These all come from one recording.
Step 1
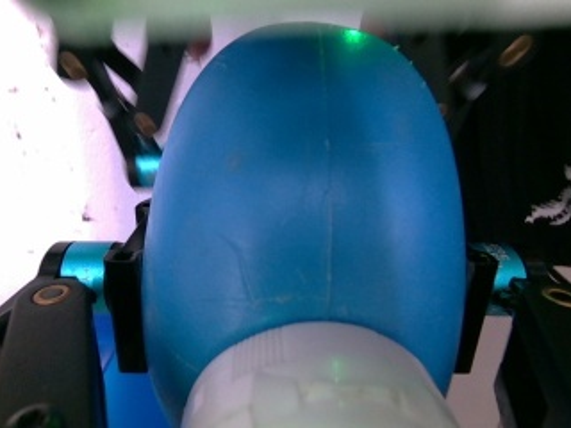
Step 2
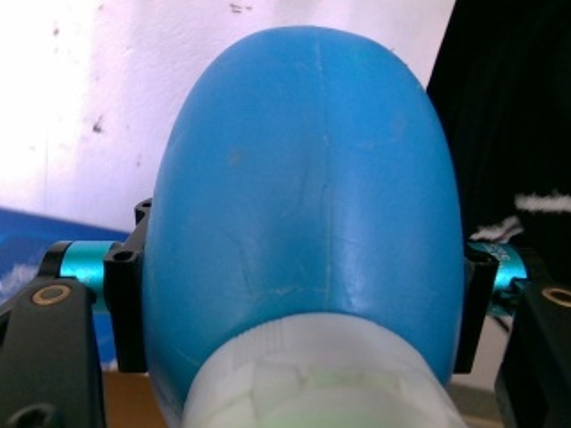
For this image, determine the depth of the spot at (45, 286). Around 0.072 meters.
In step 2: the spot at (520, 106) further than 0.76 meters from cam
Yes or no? No.
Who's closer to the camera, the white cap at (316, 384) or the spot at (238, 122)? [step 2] The white cap at (316, 384).
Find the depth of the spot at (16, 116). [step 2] Around 0.290 meters.
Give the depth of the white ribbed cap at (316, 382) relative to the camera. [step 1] Around 0.053 meters.
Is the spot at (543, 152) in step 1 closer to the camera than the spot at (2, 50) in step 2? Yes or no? No.
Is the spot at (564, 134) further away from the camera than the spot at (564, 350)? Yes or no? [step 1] Yes.
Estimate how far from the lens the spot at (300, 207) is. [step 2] Around 0.069 meters.
